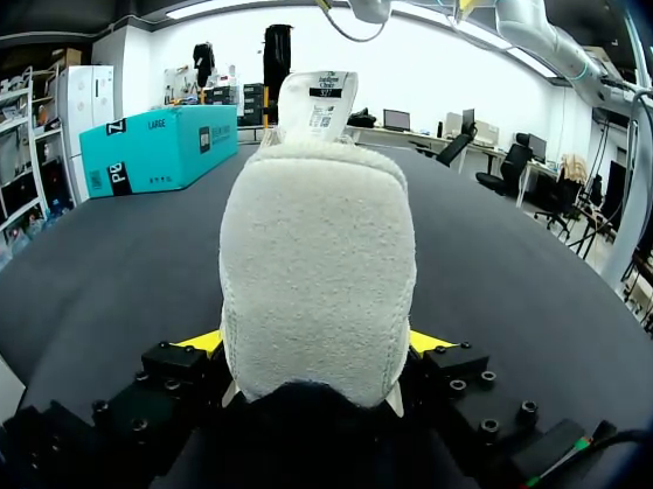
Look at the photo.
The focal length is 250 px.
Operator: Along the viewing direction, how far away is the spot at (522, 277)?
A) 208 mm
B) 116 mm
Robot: A) 208 mm
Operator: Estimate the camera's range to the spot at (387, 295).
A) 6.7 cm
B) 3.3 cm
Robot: A) 6.7 cm
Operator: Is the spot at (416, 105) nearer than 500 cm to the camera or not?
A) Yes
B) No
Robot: A) Yes
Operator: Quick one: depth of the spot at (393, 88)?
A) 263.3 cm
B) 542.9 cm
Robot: A) 263.3 cm
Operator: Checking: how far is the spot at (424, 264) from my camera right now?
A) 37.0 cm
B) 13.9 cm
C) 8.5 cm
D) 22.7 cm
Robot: D) 22.7 cm
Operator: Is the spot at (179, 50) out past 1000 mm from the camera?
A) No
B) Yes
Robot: B) Yes
